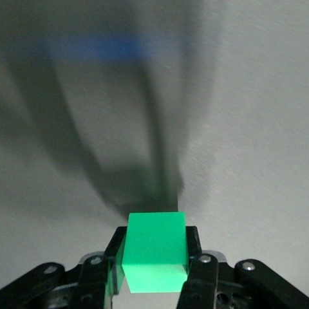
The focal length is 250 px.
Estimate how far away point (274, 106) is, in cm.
12.4
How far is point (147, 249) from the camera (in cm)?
13.3
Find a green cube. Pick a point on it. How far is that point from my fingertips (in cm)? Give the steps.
Where the fingertips would meet: pixel (157, 251), depth ≈ 16.4 cm
Green cube: pixel (155, 251), depth ≈ 13.2 cm
Forward = object depth - fingertip depth = 13.2 - 16.4 = -3.2 cm
Right of the fingertips ≈ 0.1 cm
Down from the fingertips ≈ -1.2 cm
Straight-line distance = √(forward² + right² + down²) = √((-3.2)² + 0.1² + (-1.2)²) = 3.4 cm
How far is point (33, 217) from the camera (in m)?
0.161
